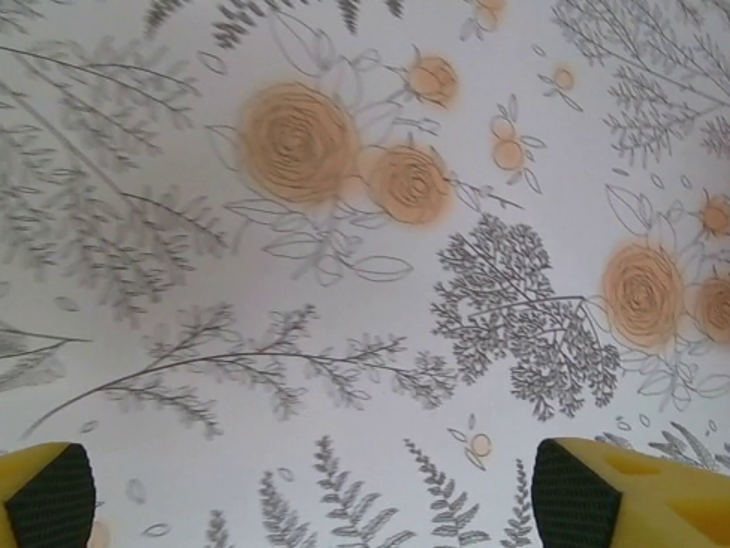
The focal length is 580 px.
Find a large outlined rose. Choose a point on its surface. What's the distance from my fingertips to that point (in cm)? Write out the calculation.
Where the fingertips would meet: at (312, 466), depth: about 9.4 cm
Large outlined rose: at (298, 135), depth: about 18.7 cm
Ahead = object depth - fingertip depth = 18.7 - 9.4 = 9.3 cm
Right of the fingertips: about -0.3 cm
Down from the fingertips: about -7.2 cm
Straight-line distance = sqrt(ahead^2 + right^2 + down^2) = sqrt(9.3^2 + (-0.3)^2 + (-7.2)^2) = 11.8 cm
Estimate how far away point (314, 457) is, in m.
0.177
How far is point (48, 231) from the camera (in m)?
0.161
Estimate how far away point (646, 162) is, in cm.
23.2
